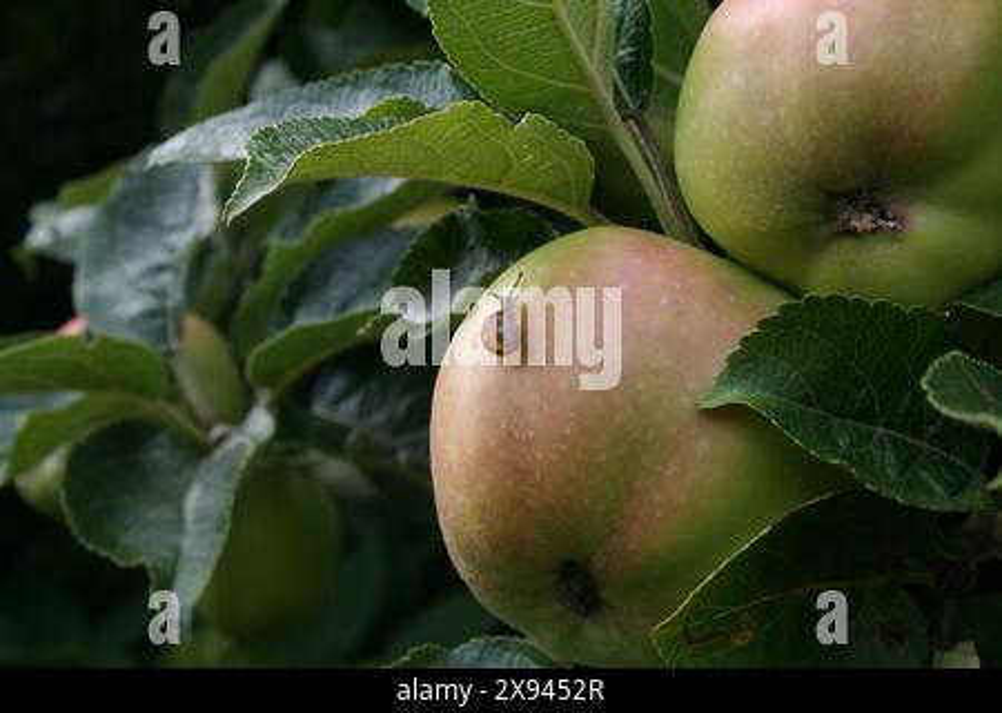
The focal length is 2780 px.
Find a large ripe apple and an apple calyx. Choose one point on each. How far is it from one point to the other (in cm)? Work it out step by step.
Large ripe apple: at (611, 455), depth ≈ 47.6 cm
Apple calyx: at (867, 215), depth ≈ 48.6 cm
Gap in the image plane ≈ 6.1 cm
Depth gap = 48.6 - 47.6 = 1.0 cm
Distance = sqrt(gap in the image plane^2 + depth gap^2) = sqrt(6.1^2 + 1.0^2) = 6.2 cm
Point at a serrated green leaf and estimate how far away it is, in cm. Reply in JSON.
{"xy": [424, 157], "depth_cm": 49.8}
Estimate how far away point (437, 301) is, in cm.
54.1
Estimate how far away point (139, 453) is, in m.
0.673
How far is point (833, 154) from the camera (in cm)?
48.1
